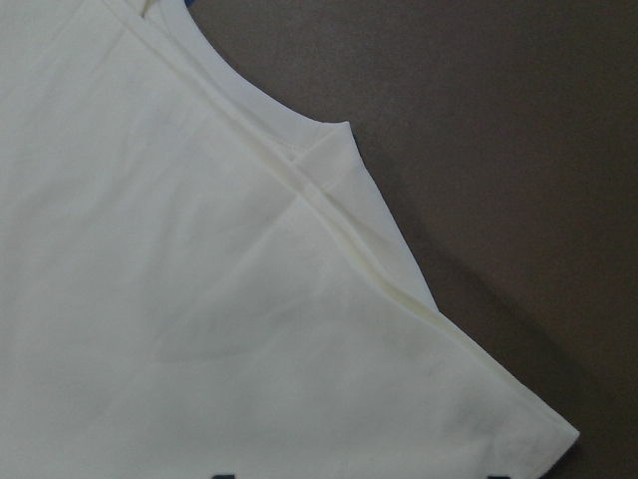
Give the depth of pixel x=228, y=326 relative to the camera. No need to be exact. 23 centimetres
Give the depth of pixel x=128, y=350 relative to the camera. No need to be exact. 24 centimetres
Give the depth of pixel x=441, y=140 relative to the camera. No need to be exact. 22 centimetres
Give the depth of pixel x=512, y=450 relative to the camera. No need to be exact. 18 centimetres
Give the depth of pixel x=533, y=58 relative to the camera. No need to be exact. 22 centimetres
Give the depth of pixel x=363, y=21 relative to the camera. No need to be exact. 25 centimetres
